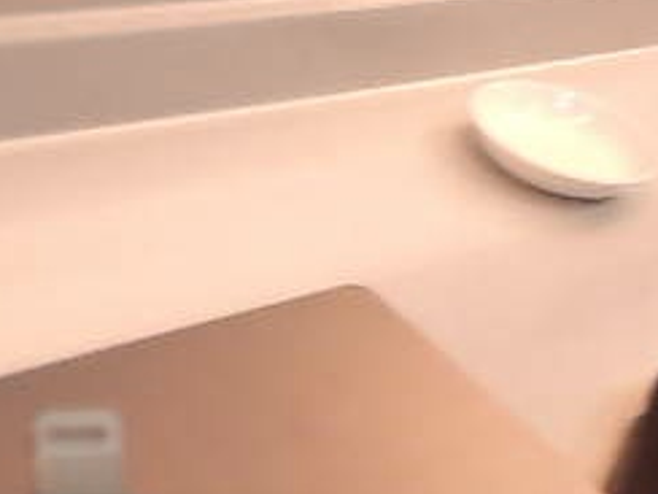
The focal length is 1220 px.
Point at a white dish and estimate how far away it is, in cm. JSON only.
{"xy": [551, 136], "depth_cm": 65.5}
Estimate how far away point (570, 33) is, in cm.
74.3
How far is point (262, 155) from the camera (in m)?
0.588
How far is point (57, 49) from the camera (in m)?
0.533
